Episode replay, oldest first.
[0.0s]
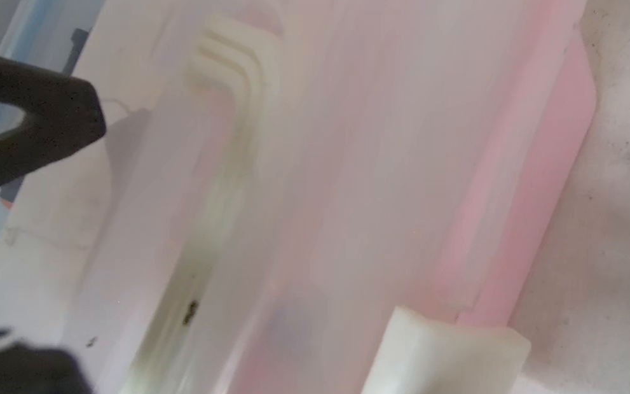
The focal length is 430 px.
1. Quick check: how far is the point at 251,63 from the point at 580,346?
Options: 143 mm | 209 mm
143 mm
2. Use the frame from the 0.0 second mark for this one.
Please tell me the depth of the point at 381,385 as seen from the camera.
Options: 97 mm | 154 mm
97 mm
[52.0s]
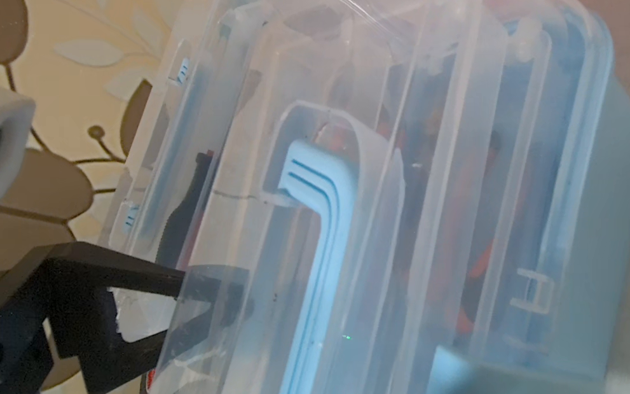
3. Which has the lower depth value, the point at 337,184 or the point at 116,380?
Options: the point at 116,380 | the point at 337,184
the point at 337,184
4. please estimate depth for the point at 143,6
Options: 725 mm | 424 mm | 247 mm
725 mm
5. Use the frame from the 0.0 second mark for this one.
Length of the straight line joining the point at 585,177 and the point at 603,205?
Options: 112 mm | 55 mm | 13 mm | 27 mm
13 mm
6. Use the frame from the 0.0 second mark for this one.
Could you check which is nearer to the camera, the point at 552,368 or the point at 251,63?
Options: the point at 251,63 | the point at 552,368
the point at 251,63
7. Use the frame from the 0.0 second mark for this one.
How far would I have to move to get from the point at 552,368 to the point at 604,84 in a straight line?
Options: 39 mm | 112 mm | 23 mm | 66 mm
112 mm
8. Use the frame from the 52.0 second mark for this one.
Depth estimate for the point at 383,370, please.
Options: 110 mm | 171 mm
110 mm
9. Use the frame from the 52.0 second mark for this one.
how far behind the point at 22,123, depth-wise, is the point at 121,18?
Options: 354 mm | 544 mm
544 mm
